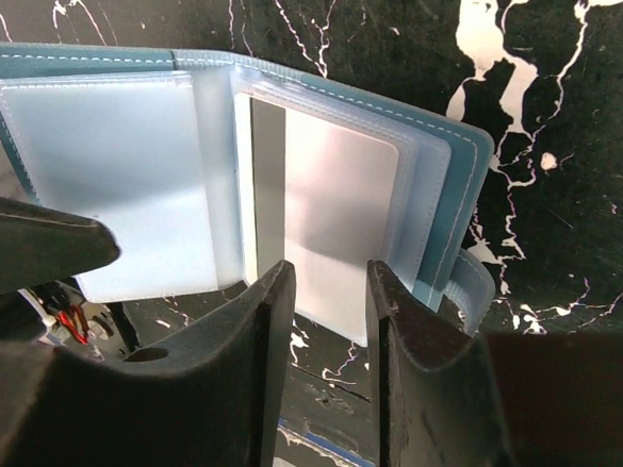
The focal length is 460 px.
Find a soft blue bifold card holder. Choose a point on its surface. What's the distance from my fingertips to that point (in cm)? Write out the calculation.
Where the fingertips would meet: at (326, 271), depth ≈ 14.9 cm
Soft blue bifold card holder: at (242, 164), depth ≈ 15.4 cm
Ahead = object depth - fingertip depth = 15.4 - 14.9 = 0.5 cm
Right of the fingertips ≈ -2.8 cm
Down from the fingertips ≈ -3.5 cm
Distance = √(ahead² + right² + down²) = √(0.5² + (-2.8)² + (-3.5)²) = 4.5 cm
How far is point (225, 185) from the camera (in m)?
0.160
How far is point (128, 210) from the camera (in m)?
0.158
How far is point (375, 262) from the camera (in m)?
0.141
